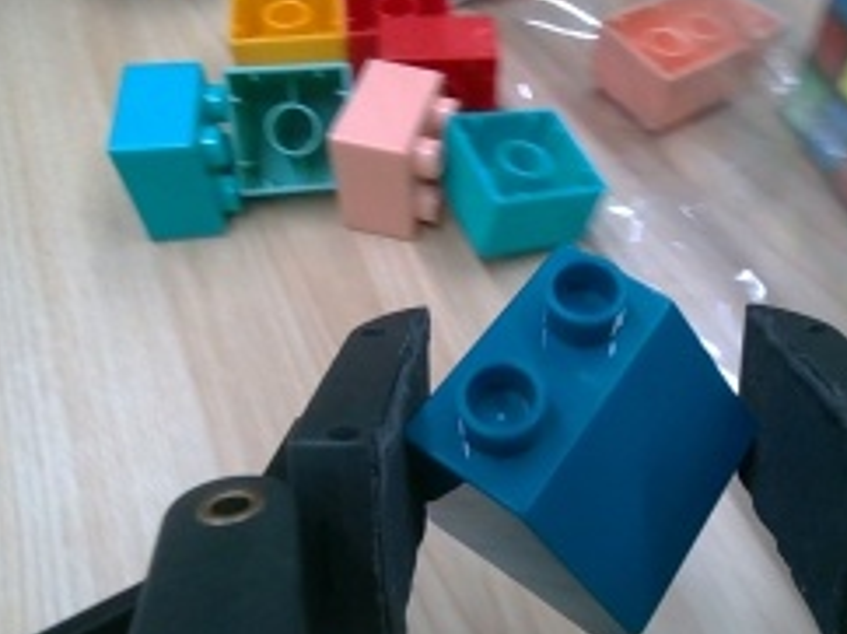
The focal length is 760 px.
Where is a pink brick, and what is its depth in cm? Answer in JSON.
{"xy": [390, 148], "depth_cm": 17.7}
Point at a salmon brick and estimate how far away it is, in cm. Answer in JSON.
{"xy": [673, 47], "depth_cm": 22.6}
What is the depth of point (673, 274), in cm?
20.1
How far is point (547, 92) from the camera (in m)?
0.24
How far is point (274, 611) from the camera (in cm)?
5.3
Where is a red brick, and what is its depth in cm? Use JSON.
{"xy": [425, 29], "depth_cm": 20.5}
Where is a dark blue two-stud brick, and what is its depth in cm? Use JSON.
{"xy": [572, 450], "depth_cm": 7.6}
